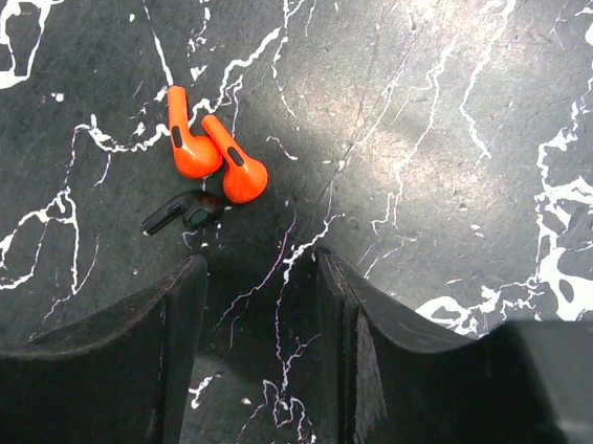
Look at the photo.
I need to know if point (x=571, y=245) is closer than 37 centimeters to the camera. yes
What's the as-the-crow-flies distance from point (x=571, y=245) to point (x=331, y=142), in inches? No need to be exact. Roughly 4 inches in a straight line.
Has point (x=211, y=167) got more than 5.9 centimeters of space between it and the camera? yes
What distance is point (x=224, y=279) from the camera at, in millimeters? Estimated at 157 millimeters.
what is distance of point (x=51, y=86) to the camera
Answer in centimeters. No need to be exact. Approximately 15 centimeters.
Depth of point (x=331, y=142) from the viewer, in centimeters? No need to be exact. Around 15 centimeters.
